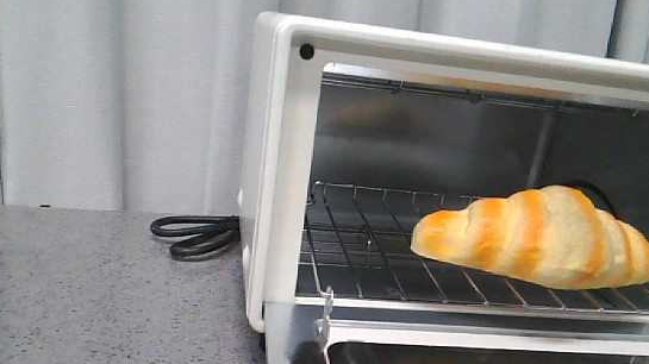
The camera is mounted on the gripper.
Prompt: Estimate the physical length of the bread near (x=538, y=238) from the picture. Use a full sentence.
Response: The longest measurement of the bread near (x=538, y=238) is around 14.3 centimeters.

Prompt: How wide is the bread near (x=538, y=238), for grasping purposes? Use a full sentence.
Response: The true width of the bread near (x=538, y=238) is 6.1 centimeters.

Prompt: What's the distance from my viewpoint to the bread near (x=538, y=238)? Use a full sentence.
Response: The bread near (x=538, y=238) is at a depth of 33.2 centimeters.

